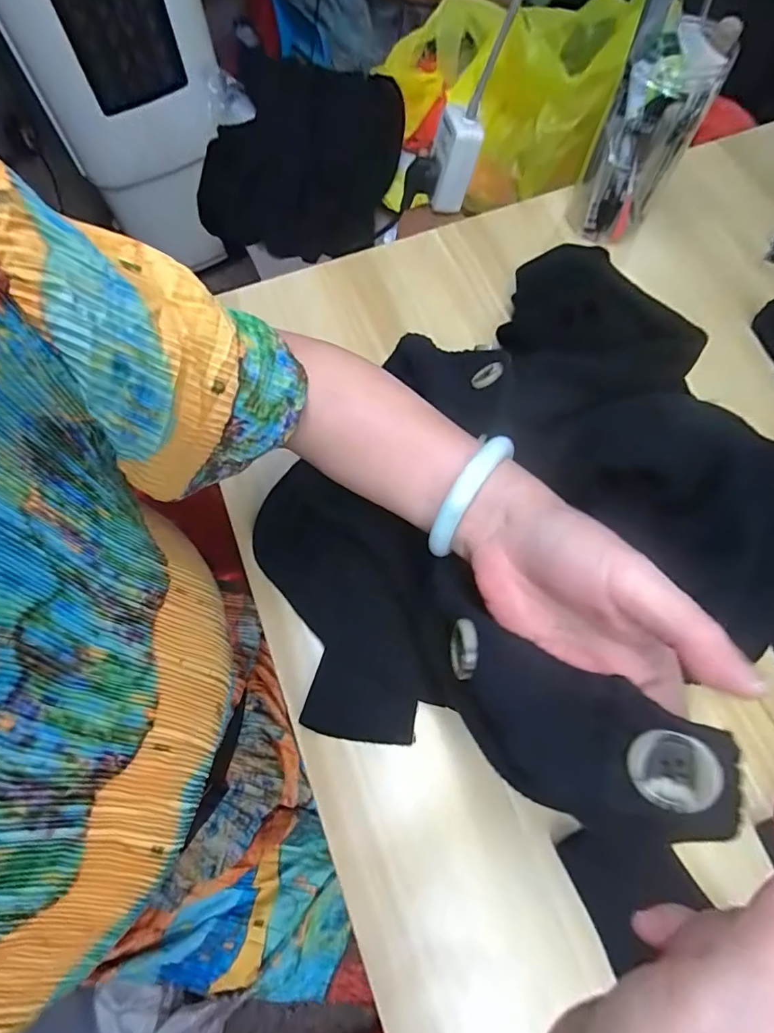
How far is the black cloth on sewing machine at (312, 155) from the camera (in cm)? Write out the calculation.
Opposite edges: (321, 66), (280, 259)
Real size ≈ 31.4 cm
Size in the image = √((321 − 280)² + (259 − 66)²) = 197 px
Focal length ≈ 500 px
Depth = focal length × real size ÷ size in the image = 500 × 31.4 ÷ 197 = 79.7 cm
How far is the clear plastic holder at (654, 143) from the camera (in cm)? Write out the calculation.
Opposite edges: (706, 18), (585, 239)
Real size ≈ 24.3 cm
Size in the image = √((706 − 585)² + (239 − 18)²) = 252 px
Depth = focal length × real size ÷ size in the image = 500 × 24.3 ÷ 252 = 48.2 cm
